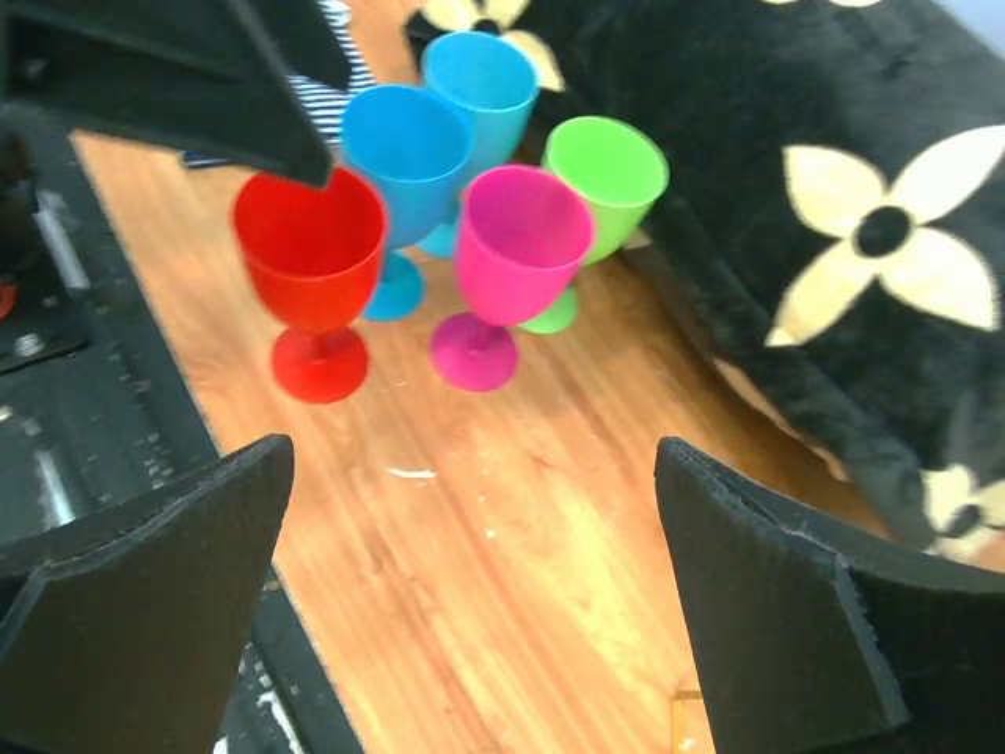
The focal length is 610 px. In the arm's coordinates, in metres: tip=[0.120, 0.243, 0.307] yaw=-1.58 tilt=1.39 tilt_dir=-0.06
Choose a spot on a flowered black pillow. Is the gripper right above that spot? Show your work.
Flowered black pillow: pixel (825, 231)
Going straight down, the gripper lands at: (379, 620)
Error right in the picture ~ 0.253 m
Error up in the picture ~ 0.219 m
Picture right, in the arm's axes = (cos(yaw), sin(yaw)) = (cos(-1.58), sin(-1.58)) = (-0.009, -1.000)
Picture up, in the arm's axes = (-sin(yaw), cos(yaw)) = (1.000, -0.009)
Move = error right * picture right + error up * picture up = 0.253 * (-0.009, -1.000) + 0.219 * (1.000, -0.009) = (0.217, -0.255) m
Target = tip + move = (0.120, 0.243) + (0.217, -0.255) = (0.337, -0.012) m
Length of the move = sqrt(0.217**2 + (-0.255)**2) = 0.335 m
Lined up (within 0.02 m)? 0.335 >= 0.02, so no
